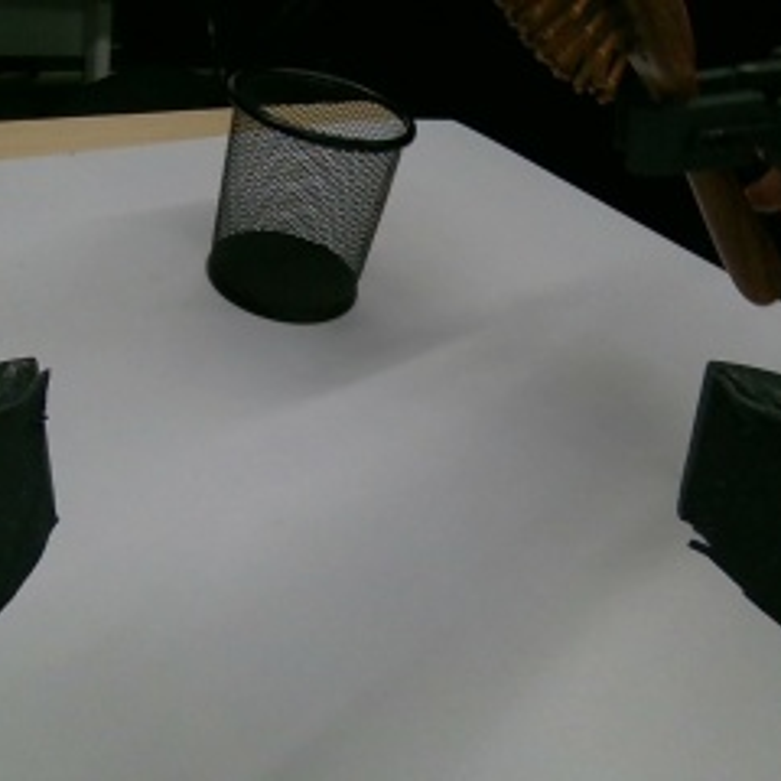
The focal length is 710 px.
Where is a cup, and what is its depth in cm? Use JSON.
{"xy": [320, 138], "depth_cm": 29.6}
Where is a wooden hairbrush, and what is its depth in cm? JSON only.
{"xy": [593, 40], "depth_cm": 21.1}
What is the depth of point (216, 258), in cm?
36.2
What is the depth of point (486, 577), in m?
0.265
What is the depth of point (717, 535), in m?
0.089
